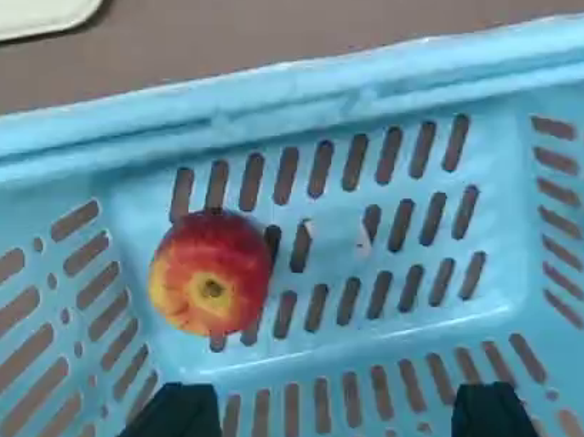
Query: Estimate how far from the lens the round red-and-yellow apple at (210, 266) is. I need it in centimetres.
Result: It's about 29.4 cm away.
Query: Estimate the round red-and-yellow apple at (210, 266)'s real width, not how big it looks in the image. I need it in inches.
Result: It measures about 2.4 in.
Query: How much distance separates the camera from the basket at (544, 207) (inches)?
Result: Approximately 13.4 in.
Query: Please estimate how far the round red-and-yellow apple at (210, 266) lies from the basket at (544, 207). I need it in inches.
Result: Roughly 7.9 in.
